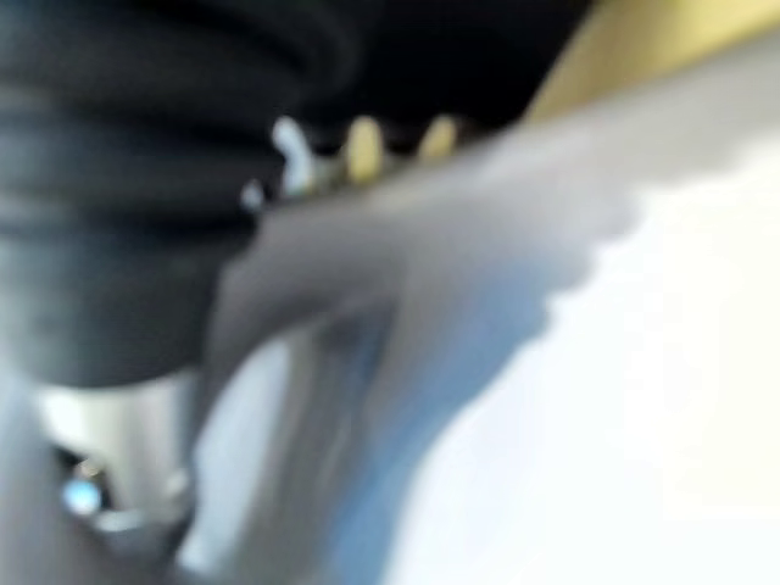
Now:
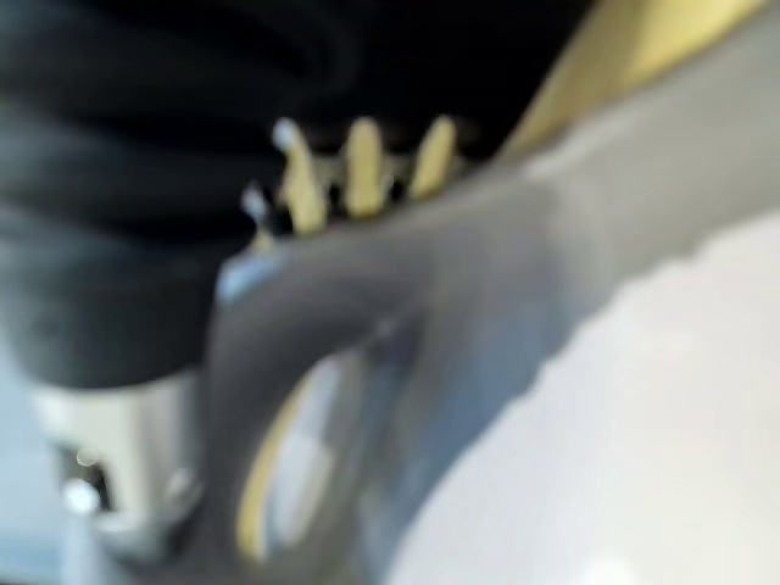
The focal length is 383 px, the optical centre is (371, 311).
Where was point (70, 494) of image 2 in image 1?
on the gripper
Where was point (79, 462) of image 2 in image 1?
moved
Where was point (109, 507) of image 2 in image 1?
on the gripper
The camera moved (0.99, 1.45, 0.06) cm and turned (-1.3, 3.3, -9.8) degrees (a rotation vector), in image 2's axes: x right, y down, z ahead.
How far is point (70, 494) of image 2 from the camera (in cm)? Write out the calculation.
In image 1: it moves with the camera, so can't triangulate
Depth ≈ 6.6 cm
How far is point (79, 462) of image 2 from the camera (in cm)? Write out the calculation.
In image 1: it moved, so can't triangulate
Depth ≈ 6.3 cm
